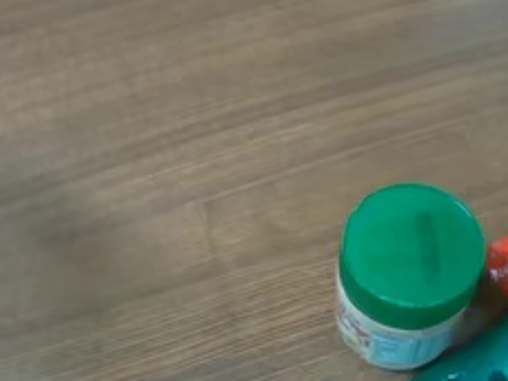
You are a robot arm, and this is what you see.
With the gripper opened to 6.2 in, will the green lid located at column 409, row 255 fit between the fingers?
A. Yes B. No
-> A
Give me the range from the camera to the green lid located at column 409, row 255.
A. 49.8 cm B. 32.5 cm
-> B
